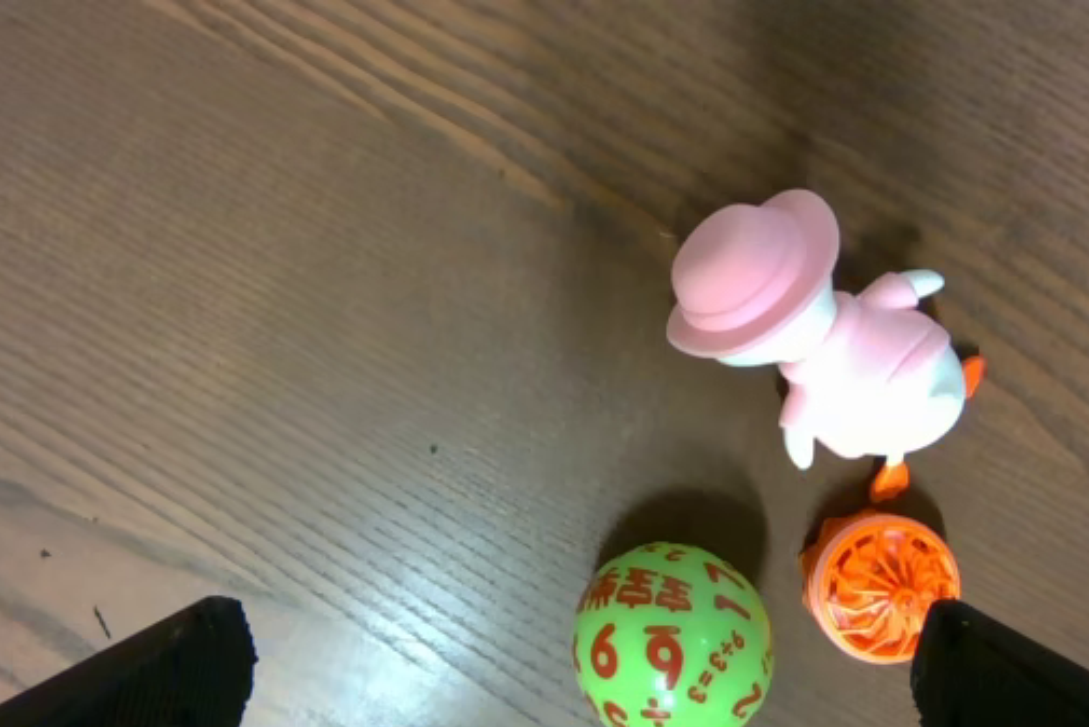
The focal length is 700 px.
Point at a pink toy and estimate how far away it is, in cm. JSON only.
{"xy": [883, 385], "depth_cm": 22.2}
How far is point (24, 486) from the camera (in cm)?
27.2
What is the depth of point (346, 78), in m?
0.27
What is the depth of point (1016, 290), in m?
0.27
